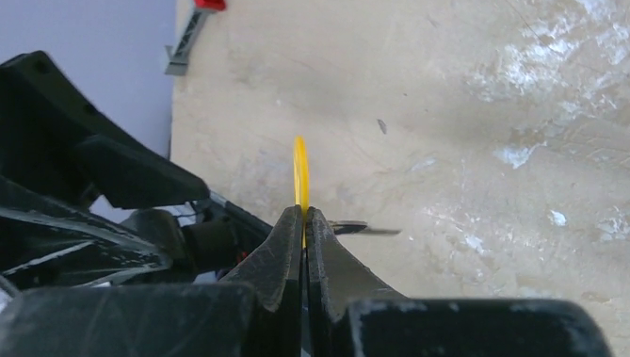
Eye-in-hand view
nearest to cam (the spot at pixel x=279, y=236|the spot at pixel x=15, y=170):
The spot at pixel x=279, y=236.
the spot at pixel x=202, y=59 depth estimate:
58 centimeters.
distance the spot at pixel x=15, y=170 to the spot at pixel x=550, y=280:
32 centimeters.
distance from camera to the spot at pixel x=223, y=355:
3 centimeters.
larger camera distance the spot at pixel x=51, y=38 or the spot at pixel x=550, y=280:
The spot at pixel x=51, y=38.
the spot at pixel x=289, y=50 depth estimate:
43 centimeters.
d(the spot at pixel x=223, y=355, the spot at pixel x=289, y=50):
43 centimeters.
